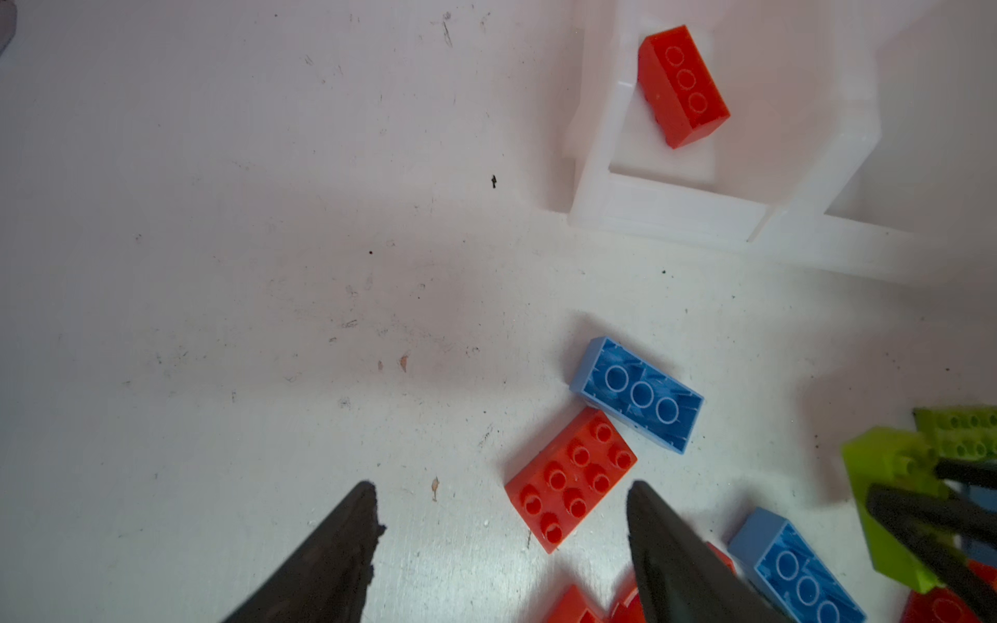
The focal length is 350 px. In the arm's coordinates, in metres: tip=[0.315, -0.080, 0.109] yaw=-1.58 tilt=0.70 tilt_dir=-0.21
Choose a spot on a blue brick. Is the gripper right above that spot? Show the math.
Blue brick: pixel (618, 381)
Going straight down, the gripper lands at: (467, 447)
Gap right in the image: about 0.079 m
Gap up in the image: about 0.032 m
Image right, in the arm's axes = (cos(yaw), sin(yaw)) = (cos(-1.58), sin(-1.58)) = (-0.009, -1.000)
Image up, in the arm's axes = (-sin(yaw), cos(yaw)) = (1.000, -0.009)
Move = gap right * image right + gap up * image up = 0.079 * (-0.009, -1.000) + 0.032 * (1.000, -0.009) = (0.031, -0.079) m
New position = tip + move = (0.315, -0.080) + (0.031, -0.079) = (0.346, -0.159) m
Distance to move = sqrt(0.031^2 + (-0.079)^2) = 0.085 m
Lined up (within 0.02 m)? 0.085 >= 0.02, so no
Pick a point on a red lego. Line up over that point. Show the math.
Red lego: pixel (673, 74)
Going straight down, the gripper lands at: (467, 447)
Gap right in the image: about 0.122 m
Gap up in the image: about 0.208 m
Image right, in the arm's axes = (cos(yaw), sin(yaw)) = (cos(-1.58), sin(-1.58)) = (-0.009, -1.000)
Image up, in the arm's axes = (-sin(yaw), cos(yaw)) = (1.000, -0.009)
Move = gap right * image right + gap up * image up = 0.122 * (-0.009, -1.000) + 0.208 * (1.000, -0.009) = (0.207, -0.124) m
New position = tip + move = (0.315, -0.080) + (0.207, -0.124) = (0.522, -0.204) m
Distance to move = sqrt(0.207^2 + (-0.124)^2) = 0.241 m
Lined up before the move (within 0.02 m)? 0.241 >= 0.02, so no
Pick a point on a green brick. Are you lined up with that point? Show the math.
Green brick: pixel (891, 457)
Going straight down, the gripper lands at: (467, 447)
Gap right in the image: about 0.202 m
Gap up in the image: about -0.003 m
Image right, in the arm's axes = (cos(yaw), sin(yaw)) = (cos(-1.58), sin(-1.58)) = (-0.009, -1.000)
Image up, in the arm's axes = (-sin(yaw), cos(yaw)) = (1.000, -0.009)
Move = gap right * image right + gap up * image up = 0.202 * (-0.009, -1.000) + (-0.003) * (1.000, -0.009) = (-0.005, -0.202) m
New position = tip + move = (0.315, -0.080) + (-0.005, -0.202) = (0.310, -0.282) m
Distance to move = sqrt((-0.005)^2 + (-0.202)^2) = 0.202 m
Lined up (within 0.02 m)? 0.202 >= 0.02, so no
